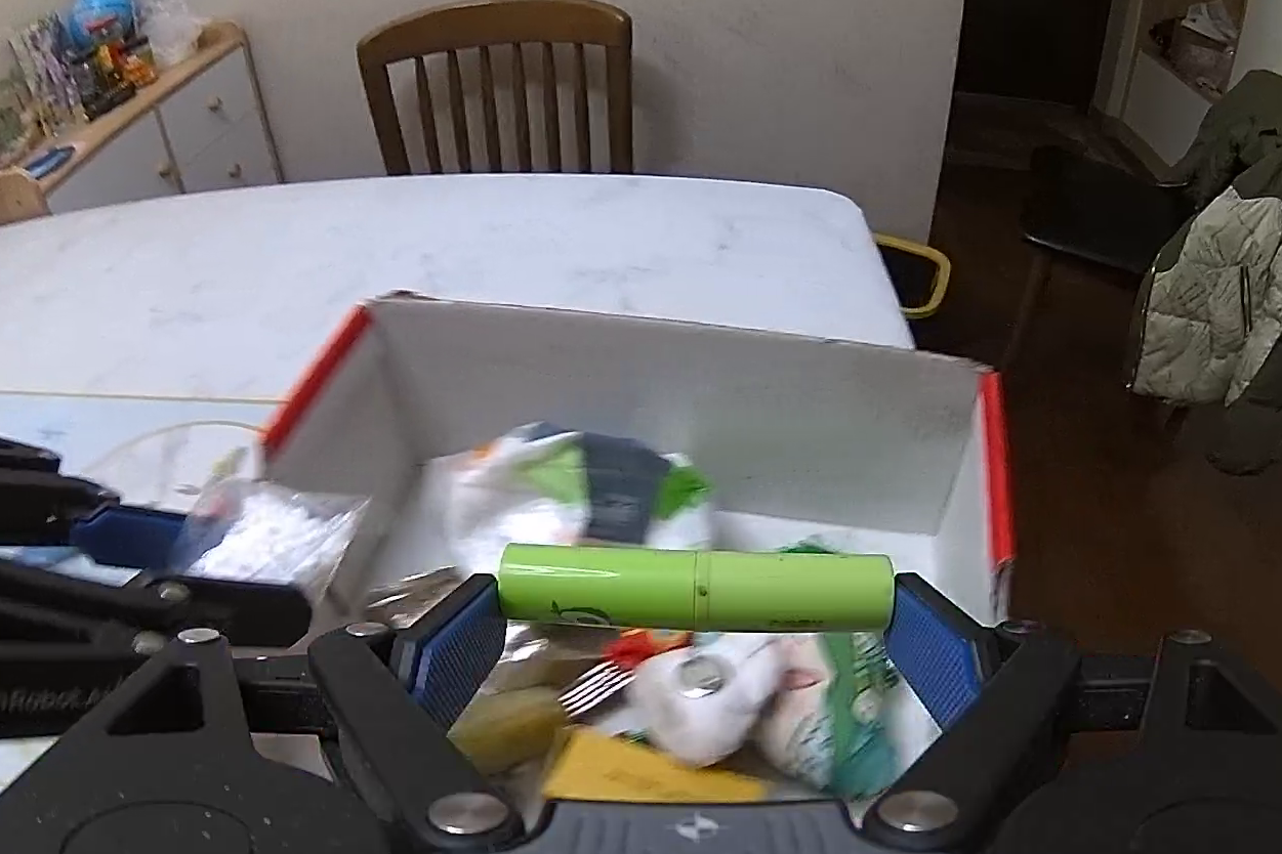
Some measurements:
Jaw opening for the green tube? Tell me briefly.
Approximately 0.6 in.
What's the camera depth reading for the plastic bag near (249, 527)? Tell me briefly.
That's 7.8 in.
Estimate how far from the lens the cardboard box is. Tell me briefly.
13.0 in or so.
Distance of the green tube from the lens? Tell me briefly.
Approximately 5.3 in.
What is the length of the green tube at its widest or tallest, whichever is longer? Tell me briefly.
I'd put the green tube at 2.8 in.
